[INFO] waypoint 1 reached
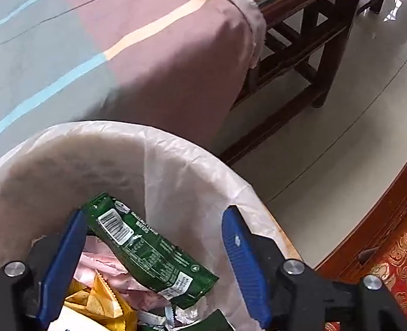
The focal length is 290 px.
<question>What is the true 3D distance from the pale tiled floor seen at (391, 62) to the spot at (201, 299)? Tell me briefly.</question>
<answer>It comes to 886 mm.</answer>
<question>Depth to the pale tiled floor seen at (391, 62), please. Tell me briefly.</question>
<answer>724 mm, roughly.</answer>
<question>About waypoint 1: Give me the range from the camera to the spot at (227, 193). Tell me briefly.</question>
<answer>About 165 mm from the camera.</answer>
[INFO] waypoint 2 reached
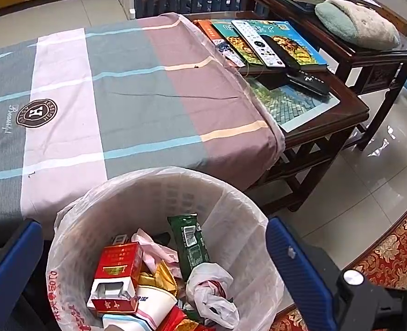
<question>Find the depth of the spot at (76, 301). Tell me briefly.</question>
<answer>Estimated at 306 mm.</answer>
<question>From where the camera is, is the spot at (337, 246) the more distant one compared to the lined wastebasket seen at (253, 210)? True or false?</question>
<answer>True</answer>
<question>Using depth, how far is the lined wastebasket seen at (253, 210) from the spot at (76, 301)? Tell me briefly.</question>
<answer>Somewhere around 258 mm.</answer>
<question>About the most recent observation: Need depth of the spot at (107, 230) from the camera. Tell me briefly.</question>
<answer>That's 394 mm.</answer>
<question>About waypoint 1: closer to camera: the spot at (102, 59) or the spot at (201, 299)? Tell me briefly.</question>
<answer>The spot at (102, 59), by the look of it.</answer>
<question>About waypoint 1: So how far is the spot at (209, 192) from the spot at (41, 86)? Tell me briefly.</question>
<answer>It's about 187 mm.</answer>
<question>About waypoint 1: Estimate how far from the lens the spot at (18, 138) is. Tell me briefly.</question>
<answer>It's 211 mm away.</answer>
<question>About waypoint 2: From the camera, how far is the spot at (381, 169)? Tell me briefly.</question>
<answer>I'd estimate 1134 mm.</answer>
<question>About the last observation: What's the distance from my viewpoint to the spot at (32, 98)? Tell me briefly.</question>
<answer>466 mm.</answer>
